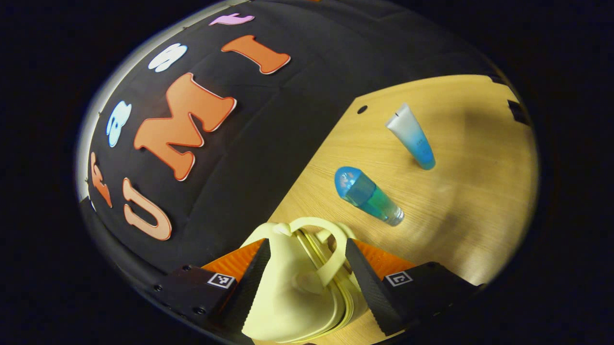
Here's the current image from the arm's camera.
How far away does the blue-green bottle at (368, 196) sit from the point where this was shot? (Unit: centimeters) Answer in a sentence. From the viewpoint of this photo, the blue-green bottle at (368, 196) is 16.0 centimeters away.
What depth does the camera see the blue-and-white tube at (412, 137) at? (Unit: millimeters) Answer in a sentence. The camera is separated from the blue-and-white tube at (412, 137) by 179 millimeters.
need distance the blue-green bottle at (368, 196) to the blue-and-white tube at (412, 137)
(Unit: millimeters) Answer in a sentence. Between the blue-green bottle at (368, 196) and the blue-and-white tube at (412, 137), the distance is 122 millimeters.
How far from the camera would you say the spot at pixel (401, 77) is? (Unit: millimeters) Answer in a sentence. Along the camera's viewing axis, the spot at pixel (401, 77) is 470 millimeters out.
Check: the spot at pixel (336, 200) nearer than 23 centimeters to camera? nope
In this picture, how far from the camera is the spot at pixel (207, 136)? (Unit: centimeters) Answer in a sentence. From the viewpoint of this photo, the spot at pixel (207, 136) is 49.2 centimeters away.
